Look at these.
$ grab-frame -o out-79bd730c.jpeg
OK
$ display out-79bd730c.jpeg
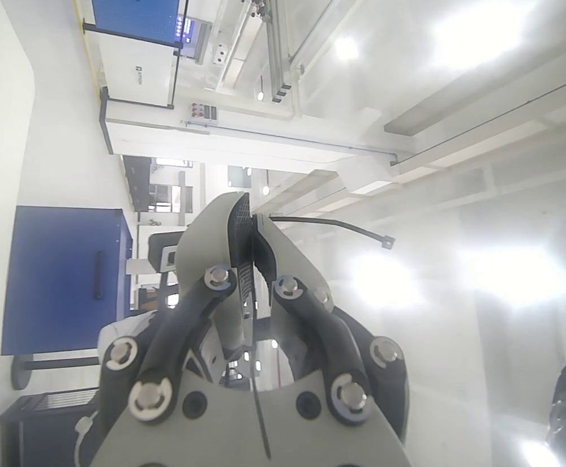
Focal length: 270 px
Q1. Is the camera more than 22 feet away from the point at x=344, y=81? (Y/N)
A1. N

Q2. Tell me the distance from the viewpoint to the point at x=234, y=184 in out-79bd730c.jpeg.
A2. 22.6 feet

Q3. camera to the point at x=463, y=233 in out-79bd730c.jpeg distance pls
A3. 15.3 feet

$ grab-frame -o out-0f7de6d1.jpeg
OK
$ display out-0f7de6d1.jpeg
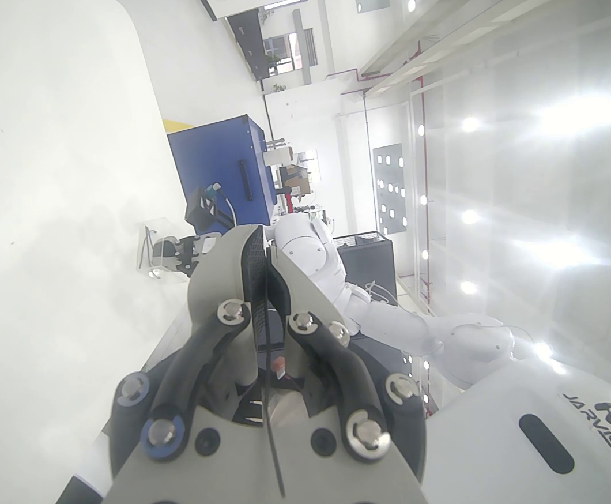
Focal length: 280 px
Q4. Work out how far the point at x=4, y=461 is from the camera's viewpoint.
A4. 0.6 feet

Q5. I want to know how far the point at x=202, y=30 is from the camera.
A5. 11.4 feet

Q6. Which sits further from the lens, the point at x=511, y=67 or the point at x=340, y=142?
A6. the point at x=340, y=142

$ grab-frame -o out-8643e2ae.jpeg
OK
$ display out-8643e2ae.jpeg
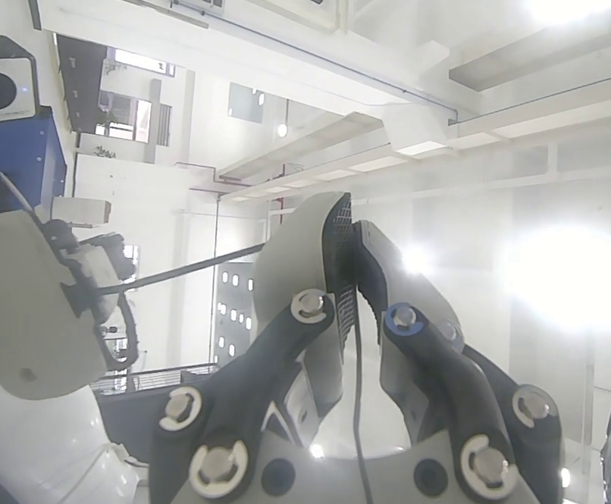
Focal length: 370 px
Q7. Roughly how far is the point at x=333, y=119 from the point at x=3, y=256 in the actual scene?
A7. 19.7 feet

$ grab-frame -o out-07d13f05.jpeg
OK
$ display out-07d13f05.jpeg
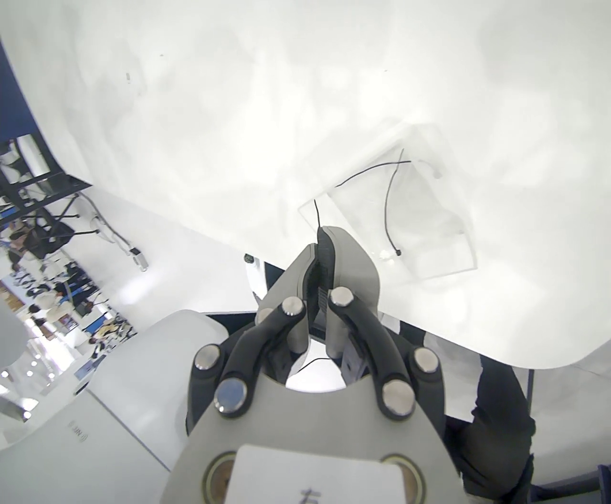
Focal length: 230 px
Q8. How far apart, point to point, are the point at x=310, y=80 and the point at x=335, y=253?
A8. 0.4 feet

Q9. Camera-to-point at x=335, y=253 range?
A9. 0.3 feet

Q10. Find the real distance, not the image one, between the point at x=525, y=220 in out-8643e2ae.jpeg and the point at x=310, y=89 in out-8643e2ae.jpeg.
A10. 11.4 feet

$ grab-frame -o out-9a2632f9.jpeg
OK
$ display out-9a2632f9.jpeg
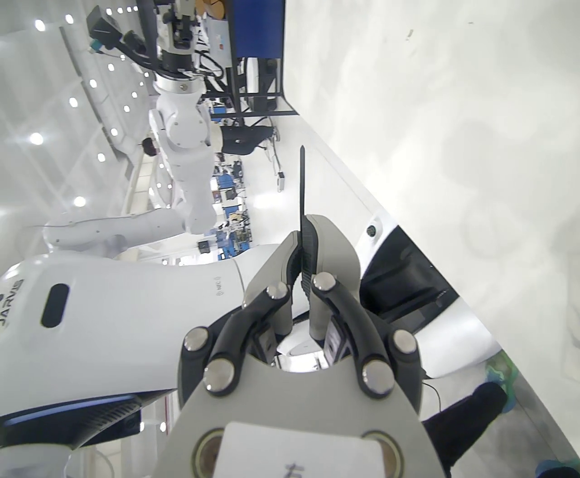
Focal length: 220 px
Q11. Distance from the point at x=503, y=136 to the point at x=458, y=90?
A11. 0.2 feet

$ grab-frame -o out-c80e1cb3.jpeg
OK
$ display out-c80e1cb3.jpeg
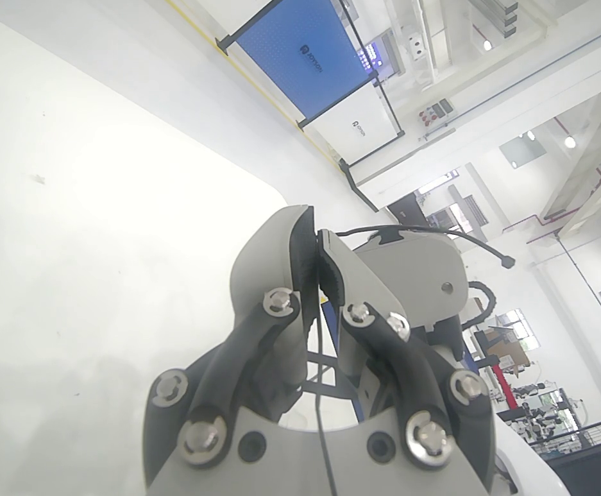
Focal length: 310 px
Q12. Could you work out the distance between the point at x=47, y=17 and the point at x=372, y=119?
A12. 11.8 feet

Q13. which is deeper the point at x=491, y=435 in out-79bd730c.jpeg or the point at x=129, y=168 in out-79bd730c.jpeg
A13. the point at x=129, y=168 in out-79bd730c.jpeg

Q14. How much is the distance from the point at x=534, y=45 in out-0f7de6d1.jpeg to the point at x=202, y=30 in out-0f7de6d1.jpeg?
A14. 14.2 feet

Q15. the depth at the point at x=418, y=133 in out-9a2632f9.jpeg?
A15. 0.9 feet

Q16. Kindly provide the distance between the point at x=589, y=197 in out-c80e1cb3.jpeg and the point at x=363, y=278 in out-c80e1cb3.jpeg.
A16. 23.1 feet

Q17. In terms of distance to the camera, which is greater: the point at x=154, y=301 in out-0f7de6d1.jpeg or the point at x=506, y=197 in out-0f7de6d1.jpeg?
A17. the point at x=506, y=197 in out-0f7de6d1.jpeg

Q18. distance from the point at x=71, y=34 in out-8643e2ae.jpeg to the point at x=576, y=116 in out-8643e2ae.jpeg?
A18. 18.9 feet

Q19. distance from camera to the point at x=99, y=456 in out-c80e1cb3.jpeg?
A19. 0.7 feet

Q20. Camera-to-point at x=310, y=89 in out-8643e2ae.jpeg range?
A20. 16.0 feet

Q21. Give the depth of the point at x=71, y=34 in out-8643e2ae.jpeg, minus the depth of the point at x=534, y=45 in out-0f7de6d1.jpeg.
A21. 2.2 feet

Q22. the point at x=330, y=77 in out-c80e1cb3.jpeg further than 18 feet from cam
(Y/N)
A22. N

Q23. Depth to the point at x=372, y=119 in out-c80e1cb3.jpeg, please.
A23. 13.4 feet

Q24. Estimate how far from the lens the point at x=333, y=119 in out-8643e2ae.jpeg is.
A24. 18.7 feet

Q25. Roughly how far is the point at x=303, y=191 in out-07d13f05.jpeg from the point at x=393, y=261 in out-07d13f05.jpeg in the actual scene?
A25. 0.3 feet

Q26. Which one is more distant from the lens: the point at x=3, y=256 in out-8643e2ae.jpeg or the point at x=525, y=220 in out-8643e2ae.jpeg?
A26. the point at x=525, y=220 in out-8643e2ae.jpeg

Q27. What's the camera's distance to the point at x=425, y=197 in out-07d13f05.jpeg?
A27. 0.6 feet

